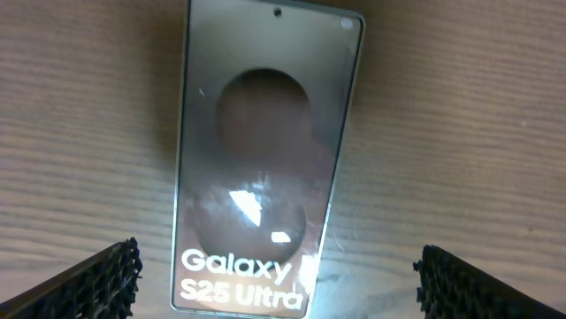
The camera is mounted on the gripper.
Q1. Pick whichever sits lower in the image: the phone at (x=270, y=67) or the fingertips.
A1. The fingertips.

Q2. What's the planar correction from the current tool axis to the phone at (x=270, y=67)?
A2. Left 6 mm and up 52 mm.

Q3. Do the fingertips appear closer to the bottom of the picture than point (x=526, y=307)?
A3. No.

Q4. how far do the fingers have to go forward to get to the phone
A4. 63 mm.

